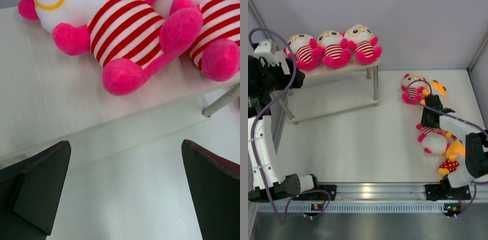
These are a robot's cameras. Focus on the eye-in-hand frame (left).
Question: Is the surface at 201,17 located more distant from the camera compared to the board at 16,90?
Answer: No.

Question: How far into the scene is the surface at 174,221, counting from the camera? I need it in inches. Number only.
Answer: 20.2

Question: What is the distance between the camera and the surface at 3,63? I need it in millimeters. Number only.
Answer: 238

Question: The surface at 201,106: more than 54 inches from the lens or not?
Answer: No.

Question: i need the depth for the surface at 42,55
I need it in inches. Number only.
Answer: 9.7

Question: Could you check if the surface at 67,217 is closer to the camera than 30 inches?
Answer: Yes.

